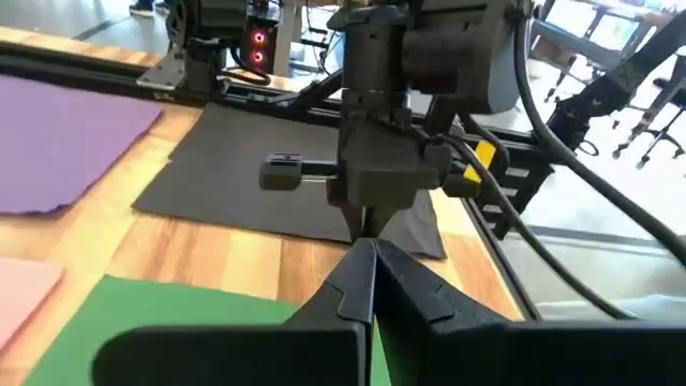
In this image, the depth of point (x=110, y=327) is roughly 0.24 m.
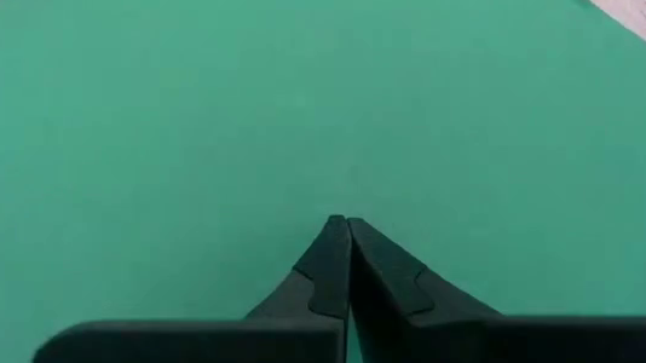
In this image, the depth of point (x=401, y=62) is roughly 0.14 m.
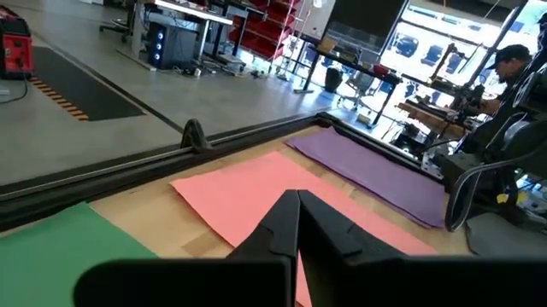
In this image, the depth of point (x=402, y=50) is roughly 3.76 m.
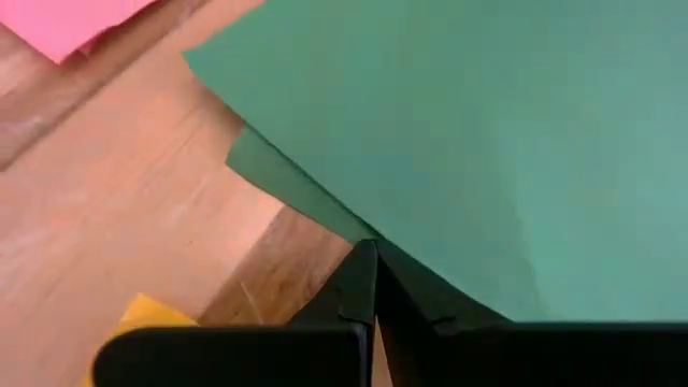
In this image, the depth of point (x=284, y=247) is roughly 0.11 m.
